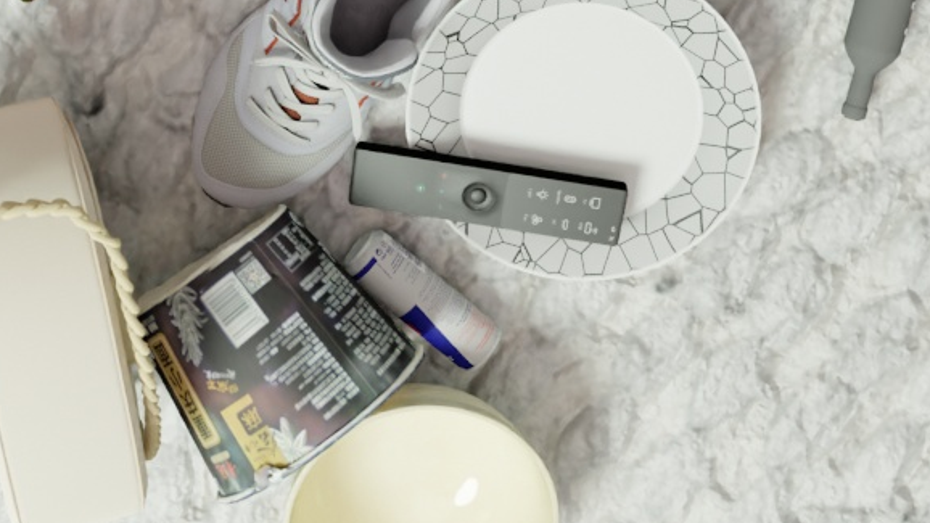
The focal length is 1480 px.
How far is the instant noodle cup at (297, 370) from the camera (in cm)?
79.4
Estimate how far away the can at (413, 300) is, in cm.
83.2
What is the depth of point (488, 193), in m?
0.804
